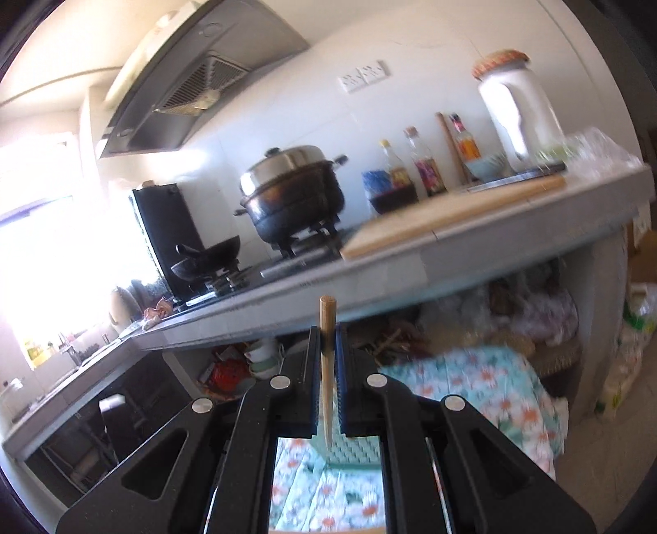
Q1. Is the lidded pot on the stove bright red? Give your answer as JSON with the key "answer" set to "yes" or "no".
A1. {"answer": "no"}

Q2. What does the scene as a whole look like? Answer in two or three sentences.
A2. It is a home kitchen seen at a tilt, with a long counter holding a stove, cookware, bottles and a wooden board, and a bright window at the left. Bags and other items are stored beneath the counter, near a floral-patterned cloth. In the foreground, a black two-jawed gripper holds a thin wooden stick upright.

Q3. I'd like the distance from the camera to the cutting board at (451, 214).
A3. 14.0 in

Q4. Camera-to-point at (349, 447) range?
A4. 12.1 in

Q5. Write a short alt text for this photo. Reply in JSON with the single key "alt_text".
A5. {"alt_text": "A tilted view of a kitchen counter with a pot on a stove under a range hood, and a black gripper holding a wooden stick in front."}

